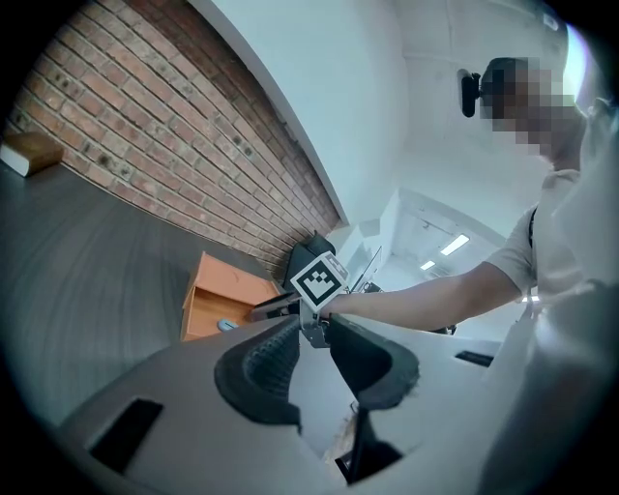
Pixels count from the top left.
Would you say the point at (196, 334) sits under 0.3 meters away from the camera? Yes
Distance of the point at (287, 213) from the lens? 0.911 meters
